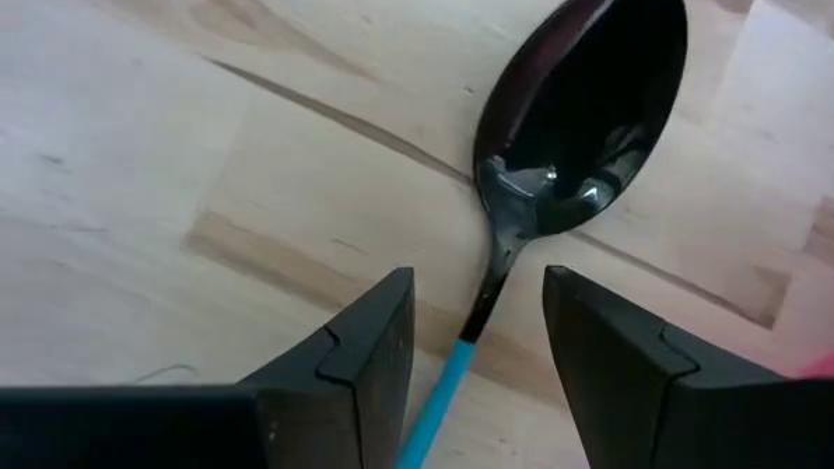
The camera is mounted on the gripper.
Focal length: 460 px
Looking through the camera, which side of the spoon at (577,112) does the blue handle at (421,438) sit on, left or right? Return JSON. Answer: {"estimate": "left"}
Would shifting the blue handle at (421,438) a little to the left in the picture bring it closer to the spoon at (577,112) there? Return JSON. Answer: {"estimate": "no"}
